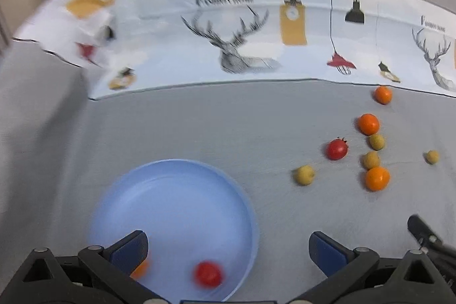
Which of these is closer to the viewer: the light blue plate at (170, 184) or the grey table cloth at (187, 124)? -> The light blue plate.
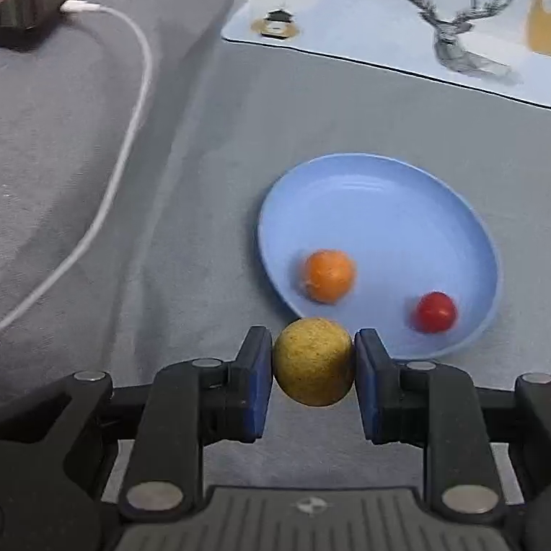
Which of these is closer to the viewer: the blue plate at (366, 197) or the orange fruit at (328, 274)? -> The orange fruit.
